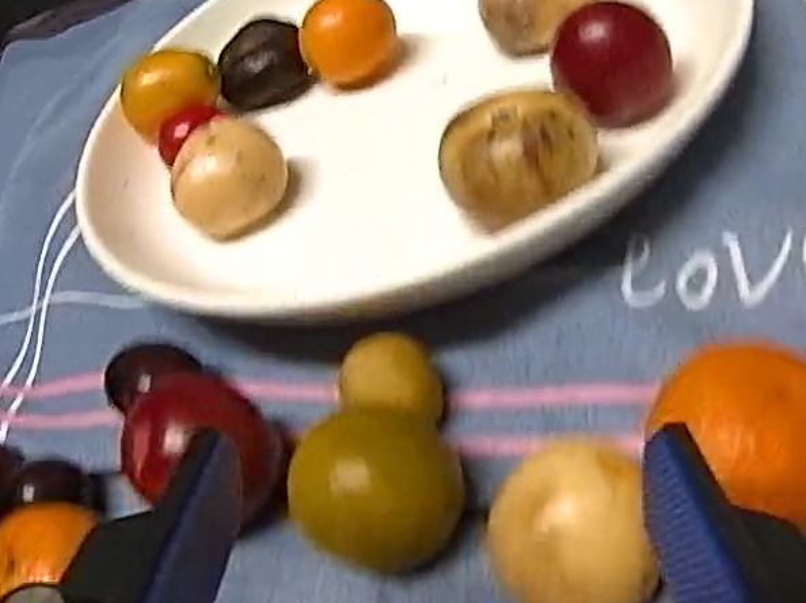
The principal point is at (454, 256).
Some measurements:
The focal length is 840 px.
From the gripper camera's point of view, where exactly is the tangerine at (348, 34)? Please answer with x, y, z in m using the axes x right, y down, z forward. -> (-0.037, -0.074, 0.307)
